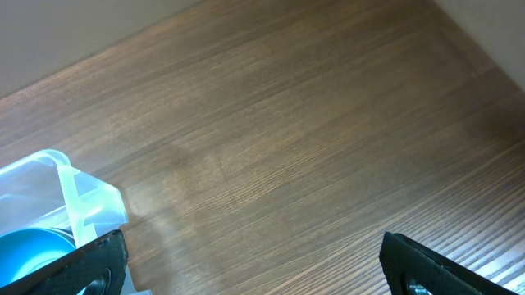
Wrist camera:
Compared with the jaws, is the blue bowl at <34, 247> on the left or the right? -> Left.
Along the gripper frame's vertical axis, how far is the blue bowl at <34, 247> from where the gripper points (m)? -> Down 0.20 m.
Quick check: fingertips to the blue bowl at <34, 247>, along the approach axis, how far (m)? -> 0.19 m.
